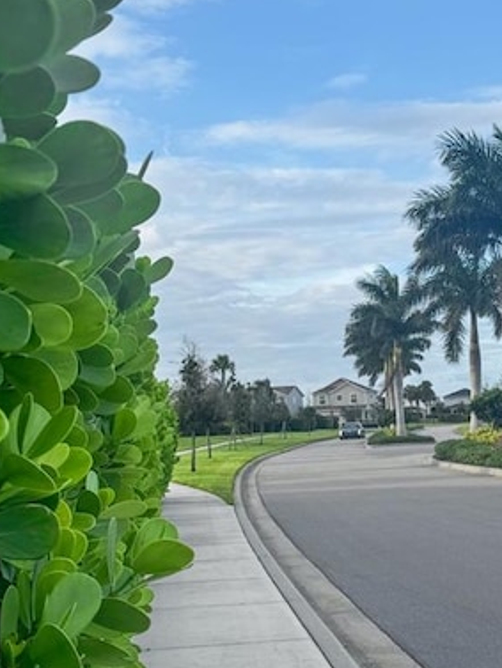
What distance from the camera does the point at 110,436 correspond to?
283 centimetres

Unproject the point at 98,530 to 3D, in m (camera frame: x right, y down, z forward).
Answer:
(-0.34, 0.44, 2.41)

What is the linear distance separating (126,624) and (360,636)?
22.4 ft

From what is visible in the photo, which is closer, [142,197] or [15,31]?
[15,31]

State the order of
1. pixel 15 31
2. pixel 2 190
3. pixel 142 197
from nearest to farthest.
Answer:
1. pixel 15 31
2. pixel 2 190
3. pixel 142 197

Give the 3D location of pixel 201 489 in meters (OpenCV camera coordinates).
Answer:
(-1.09, 3.48, 23.78)

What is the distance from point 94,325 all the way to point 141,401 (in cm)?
243

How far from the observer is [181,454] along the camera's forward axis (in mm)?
44383

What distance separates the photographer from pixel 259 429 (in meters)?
78.6

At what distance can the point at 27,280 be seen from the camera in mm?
1234

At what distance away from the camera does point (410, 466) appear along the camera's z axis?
109 feet

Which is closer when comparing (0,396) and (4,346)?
(4,346)

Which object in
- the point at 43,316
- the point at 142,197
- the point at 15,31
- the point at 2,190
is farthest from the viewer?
the point at 142,197

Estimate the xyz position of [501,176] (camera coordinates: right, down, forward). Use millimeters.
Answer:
(7575, -4750, 32422)

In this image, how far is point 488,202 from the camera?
3252 centimetres

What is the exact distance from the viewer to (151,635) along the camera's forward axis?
25.8ft

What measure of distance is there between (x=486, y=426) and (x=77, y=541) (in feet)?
130

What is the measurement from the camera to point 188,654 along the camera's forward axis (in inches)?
280

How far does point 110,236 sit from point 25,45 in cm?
136

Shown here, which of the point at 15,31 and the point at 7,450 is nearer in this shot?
the point at 15,31

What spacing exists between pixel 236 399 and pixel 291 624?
199 ft

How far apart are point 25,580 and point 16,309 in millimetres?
470

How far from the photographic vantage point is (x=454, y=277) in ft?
130
